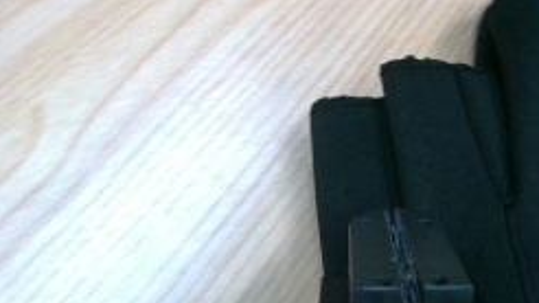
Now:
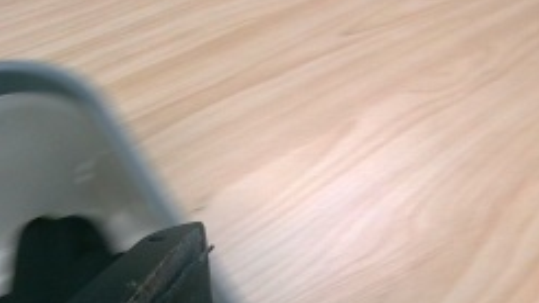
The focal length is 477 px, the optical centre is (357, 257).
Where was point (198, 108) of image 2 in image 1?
out of view
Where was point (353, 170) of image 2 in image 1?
out of view
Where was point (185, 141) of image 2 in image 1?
out of view
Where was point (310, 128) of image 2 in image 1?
out of view
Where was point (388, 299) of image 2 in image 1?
out of view
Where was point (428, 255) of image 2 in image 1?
out of view
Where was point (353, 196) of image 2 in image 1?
out of view
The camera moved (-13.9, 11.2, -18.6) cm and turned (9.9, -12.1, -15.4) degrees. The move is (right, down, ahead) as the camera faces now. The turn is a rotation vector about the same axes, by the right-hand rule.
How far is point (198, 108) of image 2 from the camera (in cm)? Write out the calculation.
Same point in image 1: out of view, so can't triangulate
Depth by eye ≈ 28.1 cm
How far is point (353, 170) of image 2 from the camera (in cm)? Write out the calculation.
Same point in image 1: out of view, so can't triangulate
Depth by eye ≈ 27.4 cm
